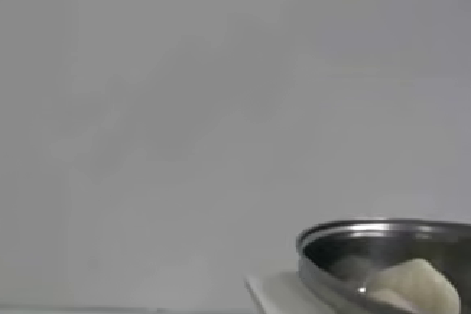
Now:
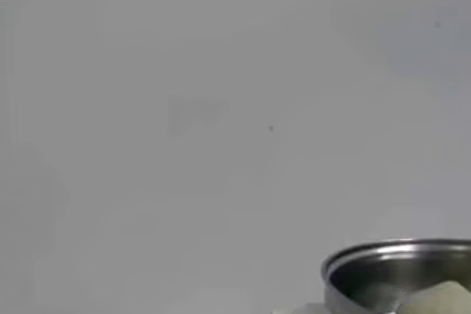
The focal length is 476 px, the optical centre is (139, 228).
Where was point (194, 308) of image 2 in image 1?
[180, 278]
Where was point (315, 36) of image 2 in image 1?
[315, 15]
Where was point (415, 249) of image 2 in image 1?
[386, 228]
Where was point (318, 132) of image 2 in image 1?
[311, 112]
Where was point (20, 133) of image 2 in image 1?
[18, 96]
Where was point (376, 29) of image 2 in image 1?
[375, 12]
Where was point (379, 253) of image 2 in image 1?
[352, 230]
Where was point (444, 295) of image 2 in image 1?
[412, 271]
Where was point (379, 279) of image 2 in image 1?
[351, 254]
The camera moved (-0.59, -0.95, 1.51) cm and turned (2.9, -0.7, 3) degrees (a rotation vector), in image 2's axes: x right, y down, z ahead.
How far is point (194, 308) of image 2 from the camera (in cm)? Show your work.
In image 1: (180, 278)
Lens distortion: small
Without the rotation = (180, 278) rotated by (-2.9, 0.7, -3) degrees = (189, 300)
Parallax in y = 300 - 308 = -8 px, too small to triangulate
Depth ≈ 72.6 cm
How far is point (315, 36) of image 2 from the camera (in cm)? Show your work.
In image 1: (315, 15)
Lens distortion: small
Without the rotation = (315, 15) rotated by (-2.9, 0.7, -3) degrees = (307, 34)
Parallax in x = 307 - 315 = -8 px, too small to triangulate
Depth ≈ 63.9 cm
